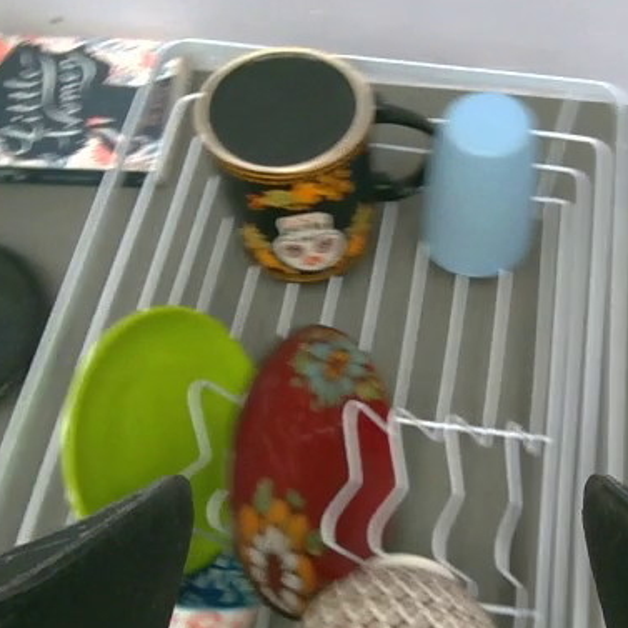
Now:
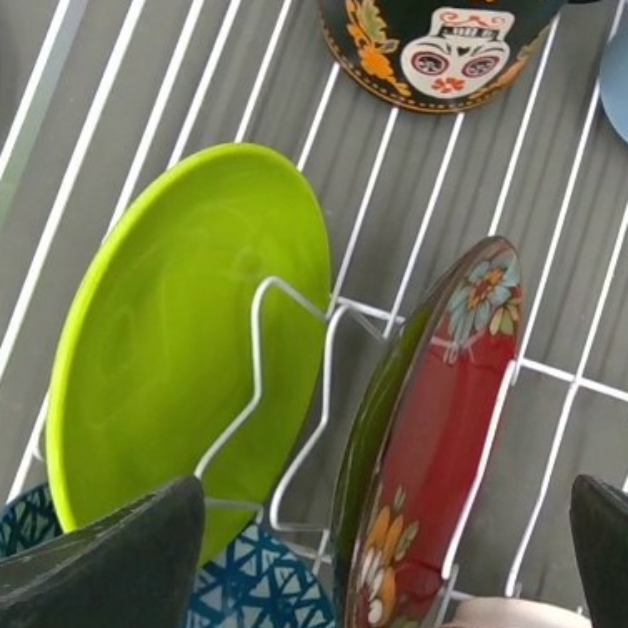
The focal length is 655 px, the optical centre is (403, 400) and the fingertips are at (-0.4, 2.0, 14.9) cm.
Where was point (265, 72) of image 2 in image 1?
[213, 280]
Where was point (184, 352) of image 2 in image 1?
[148, 429]
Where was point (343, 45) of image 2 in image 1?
[250, 254]
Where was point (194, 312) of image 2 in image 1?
[151, 406]
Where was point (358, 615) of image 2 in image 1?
[267, 573]
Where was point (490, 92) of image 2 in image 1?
[348, 260]
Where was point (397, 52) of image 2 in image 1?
[272, 249]
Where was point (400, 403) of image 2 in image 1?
[264, 428]
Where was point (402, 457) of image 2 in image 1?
[283, 467]
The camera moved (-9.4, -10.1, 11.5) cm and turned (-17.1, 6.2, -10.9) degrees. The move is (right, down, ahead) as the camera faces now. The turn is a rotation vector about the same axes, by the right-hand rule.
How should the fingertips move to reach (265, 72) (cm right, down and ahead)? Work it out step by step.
Same point in image 1: (213, 280)
Lens distortion: small
Corrected for the turn = (213, 280) rotated by (17.1, -6.2, 10.9) degrees = (156, 2)
Parallax in x = 156 - 265 = -109 px
Pixels from centre = 156 - 403 = -247 px
Depth = (focal length * move right - pixels from centre * move ahead) / parallax = (655 * (-9.4) - (-247) * 11.5) / (-109) = (-6157 - (-2840.5)) / (-109) = -3316.5 / (-109) = 30.4 cm
Right of the camera = (x - centre x) * depth / focal length = (265 - 403) * 30.4 / 655 = -6.4 cm
Down from the camera = (y - centre y) * depth / focal length = (72 - 400) * 30.4 / 655 = -15.2 cm
From the fingertips = (right, down, depth) - fingertips = (-6.4, -15.2, 30.4) - (-0.4, 2.0, 14.9) = (-6.0, -17.2, 15.5) cm
Between the fingers? no
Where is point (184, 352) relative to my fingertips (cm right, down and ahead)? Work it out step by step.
Same point in image 1: (148, 429)
Lens distortion: small
Corrected for the turn = (148, 429) rotated by (17.1, -6.2, 10.9) degrees = (67, 165)
Parallax in y = 165 - 352 = -187 px
Pixels from centre = 165 - 400 = -235 px
Depth = (focal length * move down - pixels from centre * move ahead) / parallax = (655 * (-10.1) - (-235) * 11.5) / (-187) = (-6615.5 - (-2702.5)) / (-187) = -3913 / (-187) = 20.9 cm
Right of the camera = (x - centre x) * depth / focal length = (184 - 403) * 20.9 / 655 = -7.0 cm
Down from the camera = (y - centre y) * depth / focal length = (352 - 400) * 20.9 / 655 = -1.5 cm
From the fingertips = (right, down, depth) - fingertips = (-7.0, -1.5, 20.9) - (-0.4, 2.0, 14.9) = (-6.6, -3.5, 6.0) cm
Between the fingers? no
